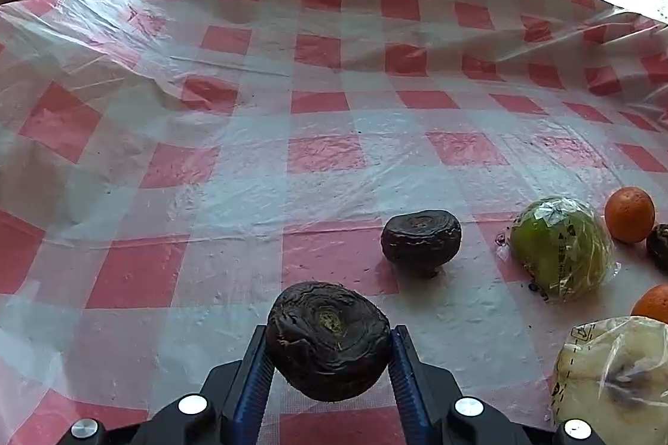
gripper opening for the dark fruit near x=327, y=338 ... 3.9 cm
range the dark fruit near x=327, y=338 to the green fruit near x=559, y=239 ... 12.4 cm
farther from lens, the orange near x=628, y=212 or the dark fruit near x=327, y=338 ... the orange
